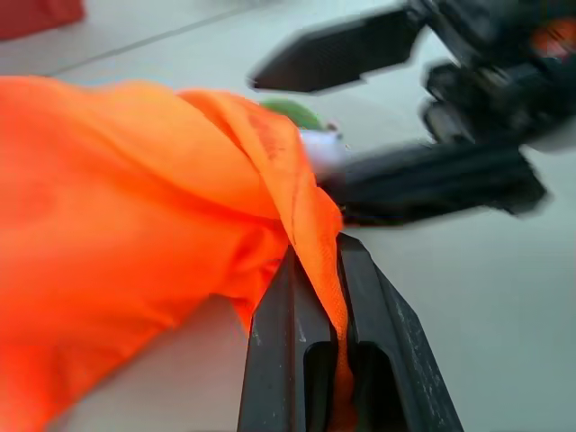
Prompt: Which is closer: point (89, 352), point (367, 405)?
Response: point (367, 405)

Prompt: Range to point (238, 235)? I need it in meters.
Response: 0.099 m

Prompt: Estimate the distance between the camera and point (256, 120). I need it in meters.
Response: 0.103 m

Prompt: How far into the scene is point (353, 24), counting from the camera? I need it in meters.
Response: 0.132 m

Prompt: Find the depth of point (139, 361). I need it in meters.
Response: 0.124 m

Prompt: Quick one: depth of point (334, 29)? I need it in meters.
Response: 0.131 m

